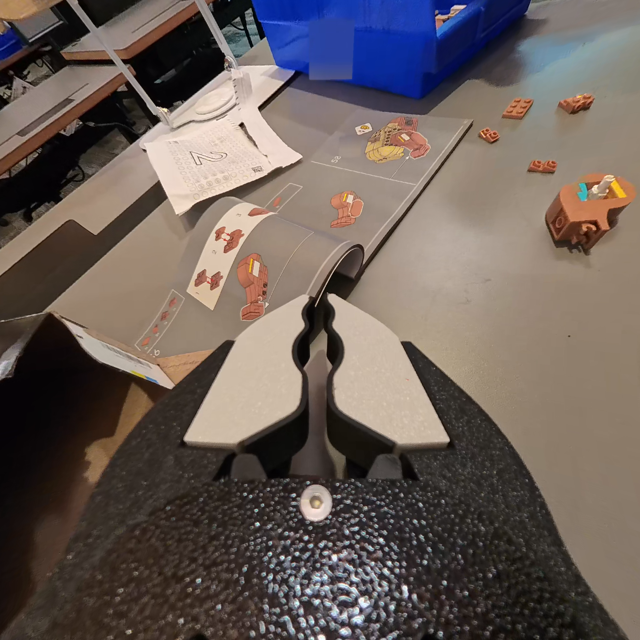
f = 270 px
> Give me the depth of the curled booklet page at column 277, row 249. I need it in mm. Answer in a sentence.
The curled booklet page at column 277, row 249 has a depth from the camera of 182 mm.
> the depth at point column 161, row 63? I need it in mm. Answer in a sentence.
Point column 161, row 63 lies at roughly 1339 mm from the camera.
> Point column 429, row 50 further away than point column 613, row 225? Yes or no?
Yes.
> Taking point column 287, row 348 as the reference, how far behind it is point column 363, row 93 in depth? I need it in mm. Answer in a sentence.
From the camera, point column 363, row 93 is more distant than point column 287, row 348 by 226 mm.
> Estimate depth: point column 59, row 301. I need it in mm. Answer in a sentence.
Looking through the camera, point column 59, row 301 is about 272 mm away.
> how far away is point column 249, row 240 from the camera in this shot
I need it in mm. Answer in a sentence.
The depth of point column 249, row 240 is 193 mm.
